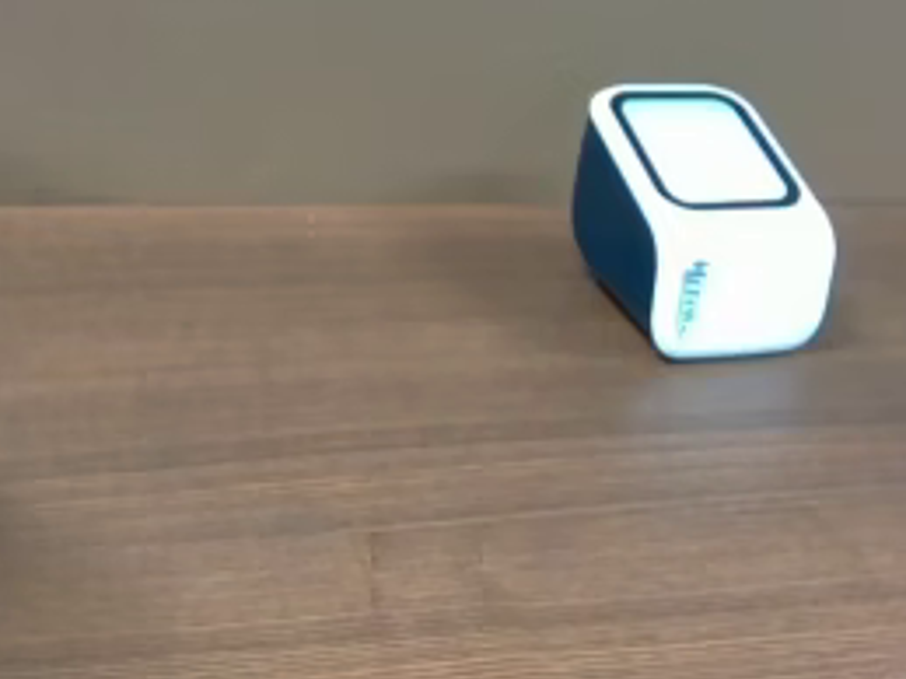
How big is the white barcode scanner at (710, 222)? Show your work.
Real span ≈ 11.3 cm
Opposite edges: (575, 222), (827, 222)
Span in the image = 827 - 575 = 252 px
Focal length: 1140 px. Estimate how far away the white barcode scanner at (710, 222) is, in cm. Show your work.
Depth = focal length · real span / span in the image = 1140 · 11.3 / 252 = 51.1 cm
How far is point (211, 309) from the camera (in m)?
0.509
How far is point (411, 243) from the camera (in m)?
0.582
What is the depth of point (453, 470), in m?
0.418
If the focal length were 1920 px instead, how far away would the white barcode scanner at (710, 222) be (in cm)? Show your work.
Depth = focal length · real span / span in the image = 1920 · 11.3 / 252 = 86.1 cm
